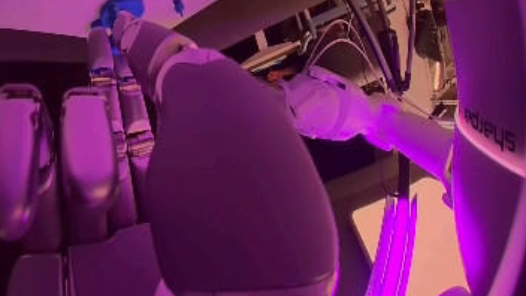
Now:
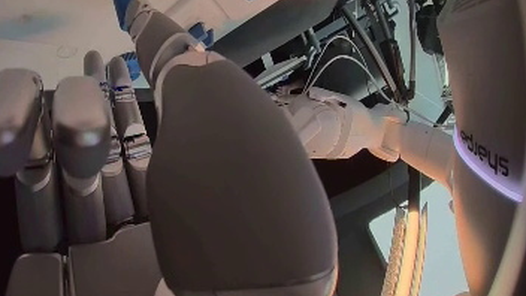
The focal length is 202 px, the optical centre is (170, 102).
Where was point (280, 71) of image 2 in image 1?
[273, 54]
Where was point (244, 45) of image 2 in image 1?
[247, 11]
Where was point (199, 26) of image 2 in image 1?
out of view
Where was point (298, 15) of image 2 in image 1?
out of view
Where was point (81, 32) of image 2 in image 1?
out of view
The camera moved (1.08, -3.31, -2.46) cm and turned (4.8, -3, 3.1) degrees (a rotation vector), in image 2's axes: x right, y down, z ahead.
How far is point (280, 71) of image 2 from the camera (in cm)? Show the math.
In image 1: (273, 54)
Lens distortion: too large to triangulate
Estimated depth ≈ 140.7 cm
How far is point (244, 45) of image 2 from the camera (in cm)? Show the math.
In image 1: (247, 11)
Lens distortion: too large to triangulate
Estimated depth ≈ 46.7 cm
